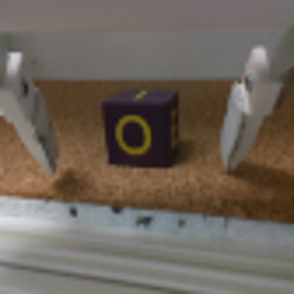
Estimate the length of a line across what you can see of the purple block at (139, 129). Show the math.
Actual size ≈ 3.8 cm
Edge pixels: (106, 129), (176, 129)
Size in pixels = 176 − 106 = 70 px
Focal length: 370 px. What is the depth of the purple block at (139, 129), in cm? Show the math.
Distance from the camera = focal length × actual size ÷ size in pixels = 370 × 3.8 ÷ 70 = 20.1 cm
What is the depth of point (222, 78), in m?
0.443
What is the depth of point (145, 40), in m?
0.457
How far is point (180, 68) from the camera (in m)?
0.455
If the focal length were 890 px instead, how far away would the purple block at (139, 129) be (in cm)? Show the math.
Distance from the camera = focal length × actual size ÷ size in pixels = 890 × 3.8 ÷ 70 = 48.3 cm
